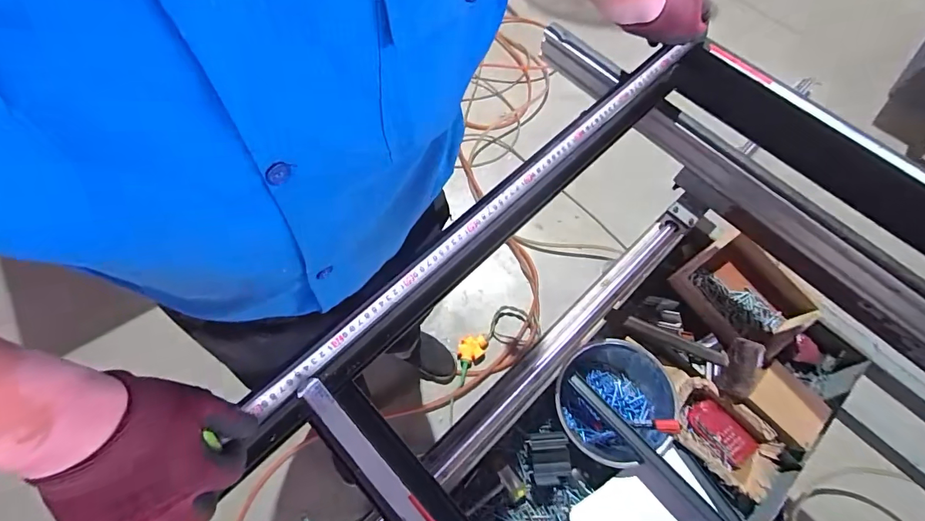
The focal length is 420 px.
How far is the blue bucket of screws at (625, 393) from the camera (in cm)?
78.6
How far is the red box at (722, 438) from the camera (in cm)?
75.8
